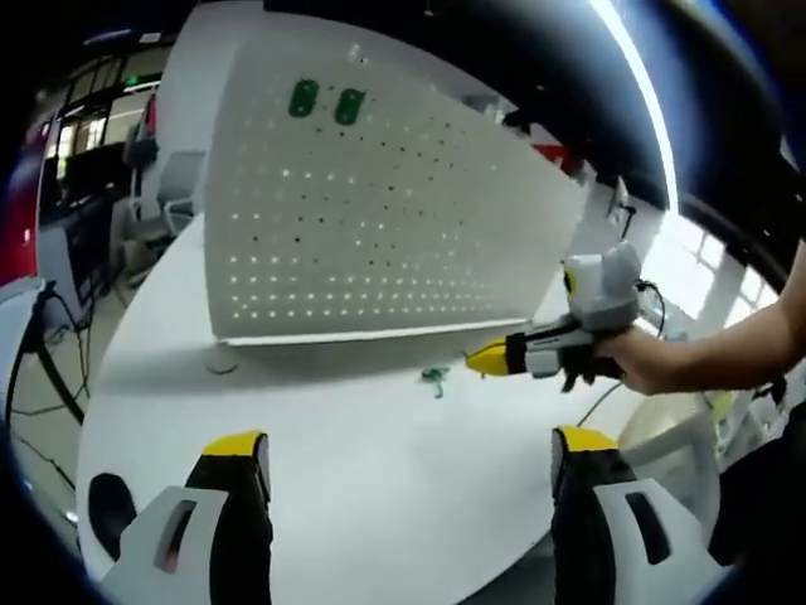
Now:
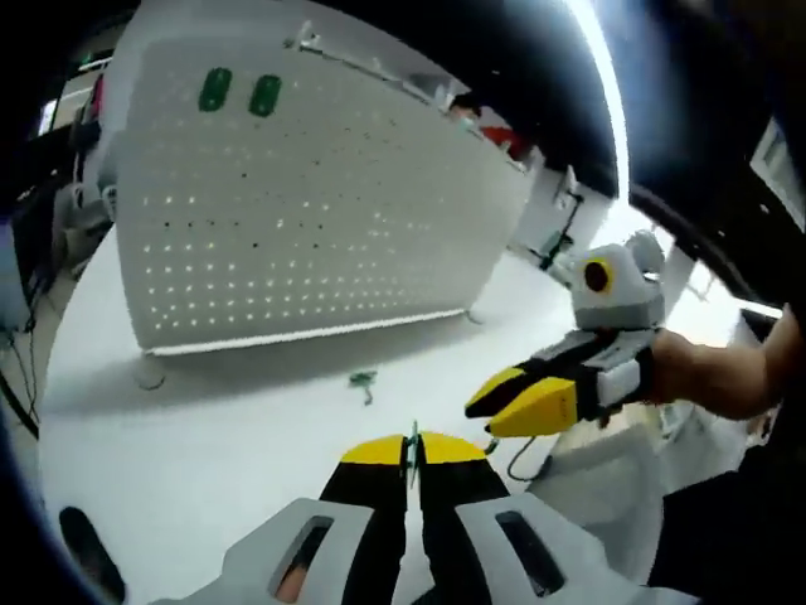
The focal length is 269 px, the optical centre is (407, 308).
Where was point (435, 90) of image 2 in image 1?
[484, 109]
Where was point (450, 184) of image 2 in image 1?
[511, 194]
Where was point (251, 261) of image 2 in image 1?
[329, 258]
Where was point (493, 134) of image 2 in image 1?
[545, 150]
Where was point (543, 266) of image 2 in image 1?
hidden
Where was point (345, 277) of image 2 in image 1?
[418, 280]
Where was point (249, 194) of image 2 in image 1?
[334, 195]
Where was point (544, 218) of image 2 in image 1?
[599, 232]
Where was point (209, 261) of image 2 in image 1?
[290, 255]
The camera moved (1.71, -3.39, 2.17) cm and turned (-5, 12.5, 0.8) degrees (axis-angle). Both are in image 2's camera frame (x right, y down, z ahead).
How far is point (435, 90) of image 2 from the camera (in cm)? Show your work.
In image 1: (484, 109)
Lens distortion: too large to triangulate
Depth by eye ≈ 215.0 cm
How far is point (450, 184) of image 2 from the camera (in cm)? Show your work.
In image 1: (511, 194)
Lens distortion: too large to triangulate
Depth by eye ≈ 38.4 cm
